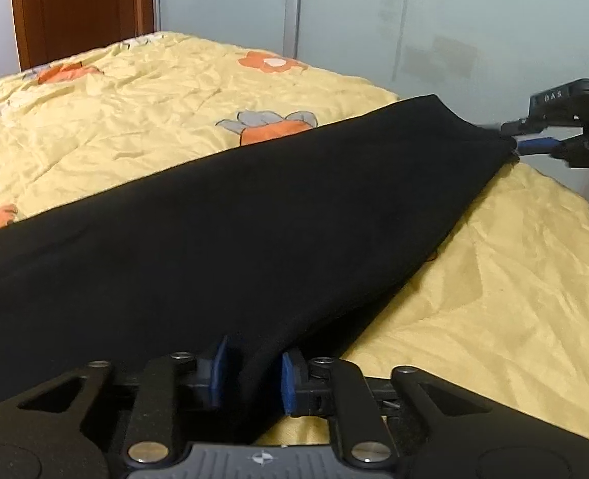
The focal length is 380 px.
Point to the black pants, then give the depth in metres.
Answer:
[215, 227], 0.206 metres

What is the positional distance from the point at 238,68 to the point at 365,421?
19.15 inches

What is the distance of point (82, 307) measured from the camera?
159 millimetres

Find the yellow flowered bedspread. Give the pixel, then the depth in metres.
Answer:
(88, 115), 0.345 metres

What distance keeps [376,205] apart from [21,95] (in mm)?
494

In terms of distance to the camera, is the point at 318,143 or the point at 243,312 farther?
the point at 318,143

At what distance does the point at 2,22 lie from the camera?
1.448 m

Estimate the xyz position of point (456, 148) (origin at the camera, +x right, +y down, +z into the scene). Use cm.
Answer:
(15.5, -8.6, 32.9)

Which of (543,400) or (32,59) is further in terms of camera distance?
(32,59)

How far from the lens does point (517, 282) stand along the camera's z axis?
0.698 feet

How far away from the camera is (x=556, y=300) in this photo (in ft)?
0.661

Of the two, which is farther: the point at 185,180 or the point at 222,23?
the point at 222,23

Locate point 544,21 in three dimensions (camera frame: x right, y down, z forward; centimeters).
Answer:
(44.1, -37.6, 46.3)

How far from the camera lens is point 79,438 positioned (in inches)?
2.14

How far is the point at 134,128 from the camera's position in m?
0.325

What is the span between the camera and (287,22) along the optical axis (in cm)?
84.2

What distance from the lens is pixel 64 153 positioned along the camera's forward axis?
288mm

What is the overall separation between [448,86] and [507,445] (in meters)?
0.742

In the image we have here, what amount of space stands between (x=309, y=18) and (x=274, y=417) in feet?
2.935
